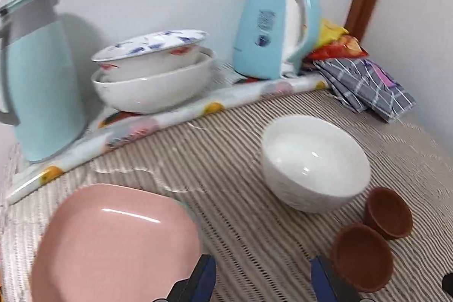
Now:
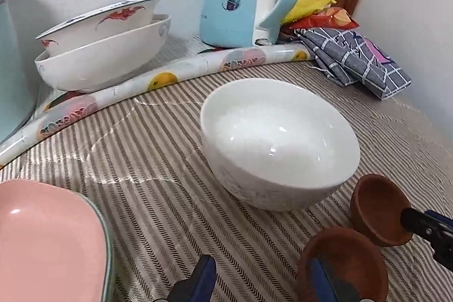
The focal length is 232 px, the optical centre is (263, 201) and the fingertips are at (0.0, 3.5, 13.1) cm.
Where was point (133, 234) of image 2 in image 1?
[209, 233]
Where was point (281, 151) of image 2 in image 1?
[312, 169]
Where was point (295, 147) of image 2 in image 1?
[323, 166]
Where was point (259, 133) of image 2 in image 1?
[297, 156]
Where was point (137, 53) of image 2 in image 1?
[192, 85]
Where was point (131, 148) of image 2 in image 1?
[195, 164]
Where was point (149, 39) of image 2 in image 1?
[200, 74]
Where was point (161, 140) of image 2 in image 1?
[219, 158]
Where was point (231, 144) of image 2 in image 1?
[280, 163]
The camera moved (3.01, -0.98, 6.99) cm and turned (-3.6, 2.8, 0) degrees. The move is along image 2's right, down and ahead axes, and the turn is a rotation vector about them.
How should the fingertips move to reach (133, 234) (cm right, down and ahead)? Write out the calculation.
In image 1: (209, 233)
Lens distortion: too large to triangulate
Depth by eye: about 15.1 cm
Right of the camera: about -9.6 cm
Down from the camera: about 2.5 cm
From the fingertips = (right, down, depth) - fingertips = (-9.6, 2.5, 15.1) - (0.0, 3.5, 13.1) = (-9.6, -1.0, 2.0) cm
If I closed now, would that point be between the fingertips? no
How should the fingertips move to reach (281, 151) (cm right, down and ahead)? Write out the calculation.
In image 1: (312, 169)
Lens distortion: small
With the camera's turn undone = (312, 169) rotated by (3.6, -2.8, 0) degrees = (301, 154)
Parallax in x = 301 - 281 = 20 px
Pixels from centre = 301 - 263 = 38 px
Depth = (focal length * move right - pixels from centre * move ahead) / parallax = (232 * 3.01 - 38 * 6.99) / 20 = (698.32 - 265.62) / 20 = 432.7 / 20 = 21.6 cm
Right of the camera = (x - centre x) * depth / focal length = (281 - 263) * 21.6 / 232 = 1.7 cm
Down from the camera = (y - centre y) * depth / focal length = (151 - 201) * 21.6 / 232 = -4.7 cm
From the fingertips = (right, down, depth) - fingertips = (1.7, -4.7, 21.6) - (0.0, 3.5, 13.1) = (1.7, -8.2, 8.5) cm
If I closed now, would that point be between the fingertips? no
